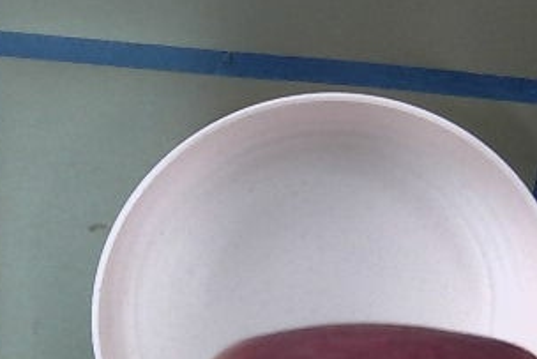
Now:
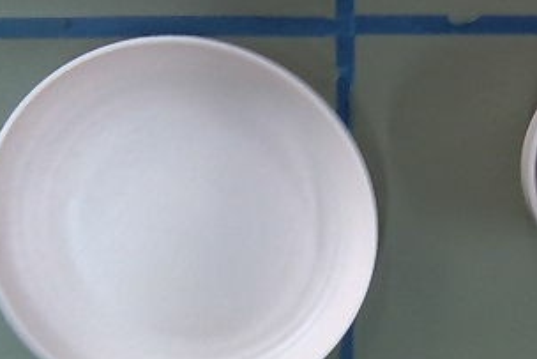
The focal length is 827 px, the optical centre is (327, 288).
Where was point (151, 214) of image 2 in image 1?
[295, 295]
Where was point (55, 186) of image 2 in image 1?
[188, 252]
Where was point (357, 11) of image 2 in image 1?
out of view
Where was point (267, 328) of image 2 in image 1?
out of view
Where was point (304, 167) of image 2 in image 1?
[489, 259]
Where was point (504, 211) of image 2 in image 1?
out of view
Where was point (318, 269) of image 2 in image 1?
out of view
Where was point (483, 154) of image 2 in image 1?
out of view
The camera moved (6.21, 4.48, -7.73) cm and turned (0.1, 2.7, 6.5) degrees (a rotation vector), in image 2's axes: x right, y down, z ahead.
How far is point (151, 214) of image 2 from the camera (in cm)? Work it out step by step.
Match in image 1: (295, 295)
Lens distortion: small
Corrected for the turn = (295, 295) rotated by (-0.1, -2.7, -6.5) degrees = (257, 302)
Disparity in x = 257 - 151 = 106 px
Pixels from centre = 257 - 327 = -70 px
Depth = (focal length · move right - pixels from centre · move ahead) / disparity = (827 · 6.21 - (-70) · (-7.73)) / 106 = (5135.67 - 541.1) / 106 = 4594.57 / 106 = 43.3 cm
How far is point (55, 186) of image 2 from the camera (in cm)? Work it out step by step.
Match in image 1: (188, 252)
Lens distortion: small
Corrected for the turn = (188, 252) rotated by (-0.1, -2.7, -6.5) degrees = (145, 271)
Disparity in x = 145 - 55 = 90 px
Pixels from centre = 145 - 327 = -182 px
Depth = (focal length · move right - pixels from centre · move ahead) / disparity = (827 · 6.21 - (-182) · (-7.73)) / 90 = (5135.67 - 1406.86) / 90 = 3728.81 / 90 = 41.4 cm
